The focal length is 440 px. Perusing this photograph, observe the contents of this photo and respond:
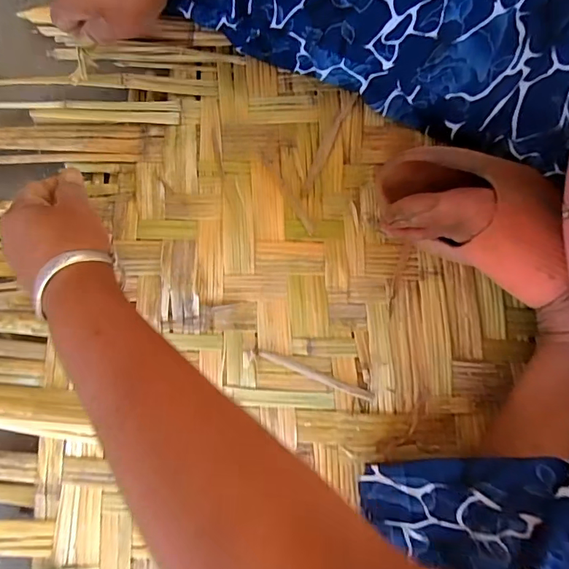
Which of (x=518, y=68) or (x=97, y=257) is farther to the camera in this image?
(x=518, y=68)

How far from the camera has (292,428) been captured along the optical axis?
1.175 ft

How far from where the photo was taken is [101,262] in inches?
9.90

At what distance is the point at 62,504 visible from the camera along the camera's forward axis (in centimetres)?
32.9

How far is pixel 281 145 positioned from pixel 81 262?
0.211 m

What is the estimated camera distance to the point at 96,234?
0.864 ft

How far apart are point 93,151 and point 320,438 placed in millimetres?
302

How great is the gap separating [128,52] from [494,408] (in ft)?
1.424

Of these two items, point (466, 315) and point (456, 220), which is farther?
point (466, 315)

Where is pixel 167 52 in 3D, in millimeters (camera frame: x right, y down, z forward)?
(-108, -216, 371)

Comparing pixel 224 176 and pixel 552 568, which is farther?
pixel 224 176

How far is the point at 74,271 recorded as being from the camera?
0.773 ft

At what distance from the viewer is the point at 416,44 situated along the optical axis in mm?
332

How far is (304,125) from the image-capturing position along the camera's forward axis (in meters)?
0.384

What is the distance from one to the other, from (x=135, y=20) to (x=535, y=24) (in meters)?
0.277

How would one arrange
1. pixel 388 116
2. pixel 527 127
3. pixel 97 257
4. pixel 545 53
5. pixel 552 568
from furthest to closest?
pixel 388 116, pixel 527 127, pixel 545 53, pixel 552 568, pixel 97 257

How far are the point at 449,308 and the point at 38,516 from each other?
0.364 m

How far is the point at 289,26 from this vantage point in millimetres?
343

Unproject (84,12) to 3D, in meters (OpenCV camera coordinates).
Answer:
(-0.144, -0.197, 0.275)

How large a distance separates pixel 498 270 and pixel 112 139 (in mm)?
326

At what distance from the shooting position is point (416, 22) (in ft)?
1.060

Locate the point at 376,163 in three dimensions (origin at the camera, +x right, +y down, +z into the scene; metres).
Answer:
(0.078, -0.110, 0.398)

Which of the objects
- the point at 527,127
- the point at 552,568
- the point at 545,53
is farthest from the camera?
the point at 527,127
